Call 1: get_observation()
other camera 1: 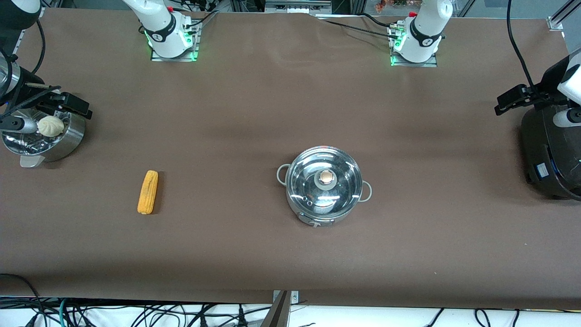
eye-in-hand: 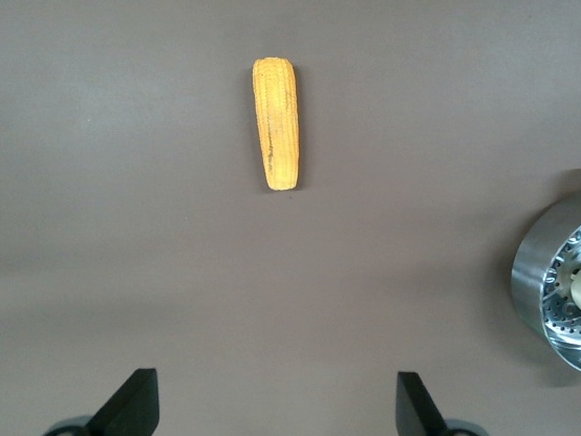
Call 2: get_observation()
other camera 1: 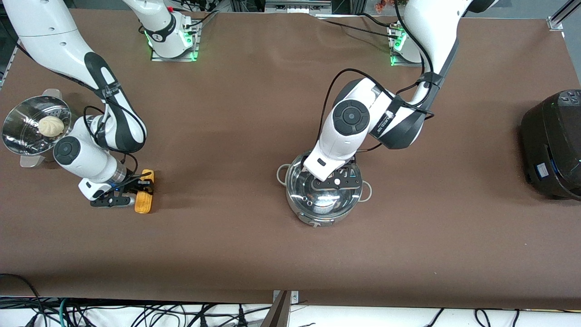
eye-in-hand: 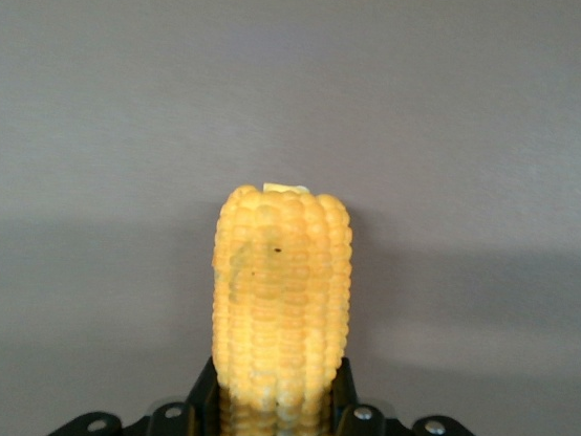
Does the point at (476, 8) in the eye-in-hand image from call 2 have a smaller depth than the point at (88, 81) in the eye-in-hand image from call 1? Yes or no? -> yes
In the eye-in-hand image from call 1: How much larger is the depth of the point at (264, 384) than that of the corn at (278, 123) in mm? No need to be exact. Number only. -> 117
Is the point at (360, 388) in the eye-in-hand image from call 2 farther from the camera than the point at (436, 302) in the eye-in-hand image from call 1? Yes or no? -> no
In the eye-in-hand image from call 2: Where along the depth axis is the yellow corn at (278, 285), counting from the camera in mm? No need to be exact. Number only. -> 126
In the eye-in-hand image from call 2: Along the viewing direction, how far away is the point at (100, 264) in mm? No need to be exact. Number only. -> 179
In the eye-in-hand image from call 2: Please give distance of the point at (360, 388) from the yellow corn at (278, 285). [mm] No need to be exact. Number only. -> 74
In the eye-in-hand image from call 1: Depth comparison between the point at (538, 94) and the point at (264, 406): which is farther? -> point at (264, 406)
